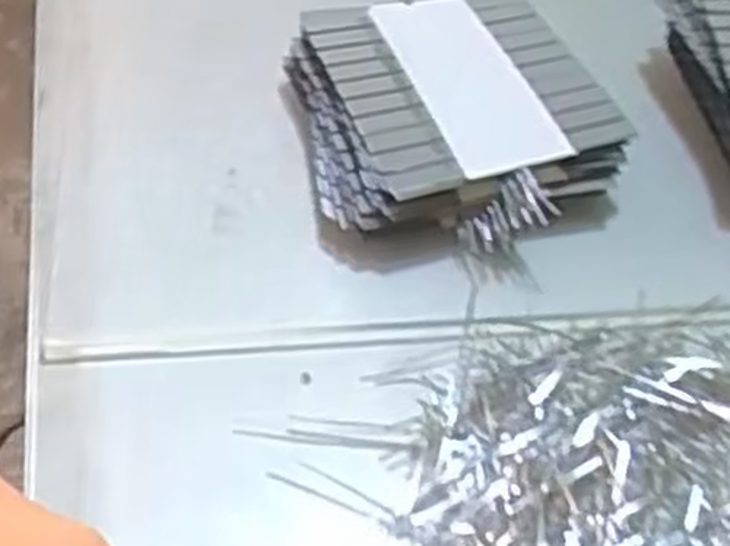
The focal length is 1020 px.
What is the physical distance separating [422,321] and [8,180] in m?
1.12

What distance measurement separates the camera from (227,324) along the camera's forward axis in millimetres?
281

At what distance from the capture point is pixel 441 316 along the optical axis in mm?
283

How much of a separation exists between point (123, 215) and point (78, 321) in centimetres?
4.1

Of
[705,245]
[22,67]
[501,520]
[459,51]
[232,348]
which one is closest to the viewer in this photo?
[501,520]

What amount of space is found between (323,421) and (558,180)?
9.9cm

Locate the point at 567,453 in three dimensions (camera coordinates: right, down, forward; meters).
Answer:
(0.051, 0.045, 0.258)

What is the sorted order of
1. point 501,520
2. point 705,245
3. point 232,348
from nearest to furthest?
1. point 501,520
2. point 232,348
3. point 705,245

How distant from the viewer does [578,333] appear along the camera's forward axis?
284mm

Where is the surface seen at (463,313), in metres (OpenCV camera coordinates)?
(0.027, 0.011, 0.285)

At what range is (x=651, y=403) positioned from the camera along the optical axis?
269mm

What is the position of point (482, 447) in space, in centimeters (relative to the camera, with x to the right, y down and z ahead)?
(3.0, 4.4, 26.0)

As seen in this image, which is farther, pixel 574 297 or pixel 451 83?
pixel 451 83

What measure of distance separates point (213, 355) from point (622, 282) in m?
0.12

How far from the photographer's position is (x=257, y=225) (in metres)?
0.30

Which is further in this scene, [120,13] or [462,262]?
[120,13]

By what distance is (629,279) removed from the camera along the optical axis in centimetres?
29.6

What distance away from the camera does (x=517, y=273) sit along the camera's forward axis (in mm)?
295

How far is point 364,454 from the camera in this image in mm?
261

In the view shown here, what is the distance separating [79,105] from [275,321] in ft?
0.36

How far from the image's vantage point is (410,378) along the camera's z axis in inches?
10.77

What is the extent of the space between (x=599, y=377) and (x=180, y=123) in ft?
0.51
